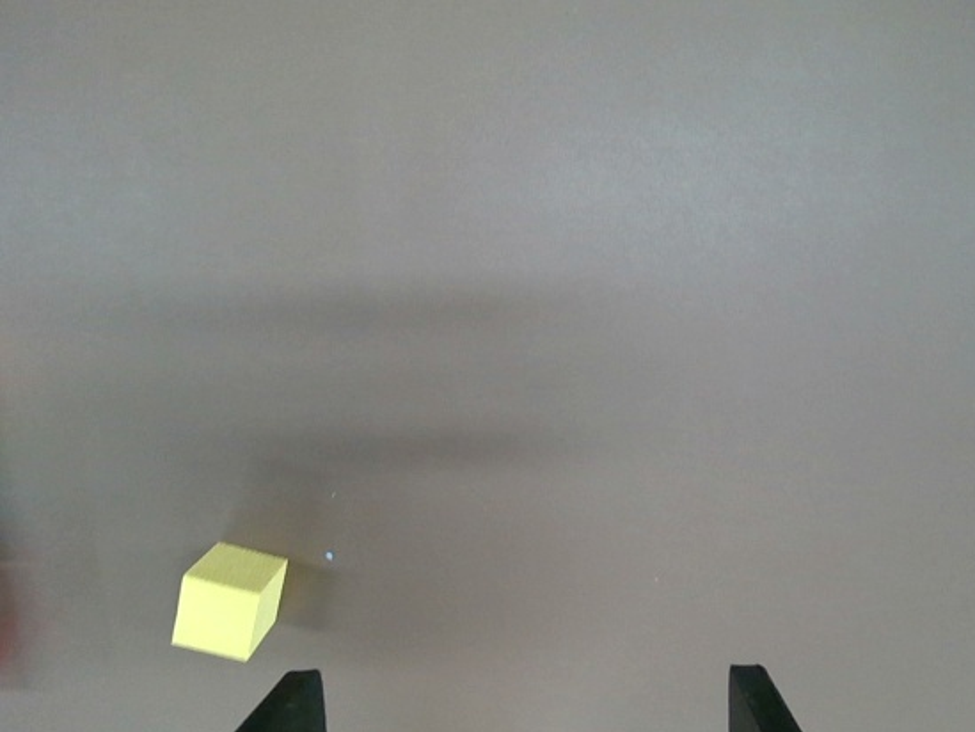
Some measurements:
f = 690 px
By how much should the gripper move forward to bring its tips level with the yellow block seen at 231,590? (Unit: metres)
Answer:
~0.354 m
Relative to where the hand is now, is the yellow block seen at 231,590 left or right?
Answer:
left
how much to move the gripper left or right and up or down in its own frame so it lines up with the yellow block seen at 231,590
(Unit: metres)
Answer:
0.248 m to the left, then 0.106 m down
